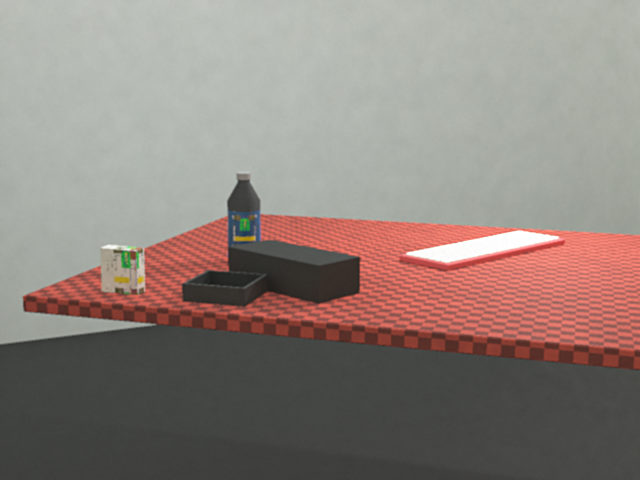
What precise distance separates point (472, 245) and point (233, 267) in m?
0.589

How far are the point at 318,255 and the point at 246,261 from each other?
0.461 ft

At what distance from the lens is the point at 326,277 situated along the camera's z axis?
1559 mm

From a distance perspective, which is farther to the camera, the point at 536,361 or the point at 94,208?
the point at 94,208

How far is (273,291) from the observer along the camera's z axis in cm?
162.8

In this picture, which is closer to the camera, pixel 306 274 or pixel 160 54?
pixel 306 274

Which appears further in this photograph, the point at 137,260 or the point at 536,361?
the point at 536,361

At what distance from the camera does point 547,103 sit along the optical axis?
197.12 inches

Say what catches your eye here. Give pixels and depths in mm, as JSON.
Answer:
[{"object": "tray", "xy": [225, 293], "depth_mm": 1536}, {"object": "bottle", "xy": [243, 212], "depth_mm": 1827}]

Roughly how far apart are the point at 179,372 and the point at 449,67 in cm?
219.2

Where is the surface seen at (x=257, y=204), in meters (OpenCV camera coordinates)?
(-0.127, -0.072, 1.841)

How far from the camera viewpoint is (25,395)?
323.2 centimetres

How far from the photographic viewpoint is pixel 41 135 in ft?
12.358

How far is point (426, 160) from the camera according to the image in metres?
4.692

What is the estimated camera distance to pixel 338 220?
2.426m

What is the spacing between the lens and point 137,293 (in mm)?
1601

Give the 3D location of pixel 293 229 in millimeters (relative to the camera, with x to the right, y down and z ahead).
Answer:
(-67, -27, 2282)

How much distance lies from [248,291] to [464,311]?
367mm
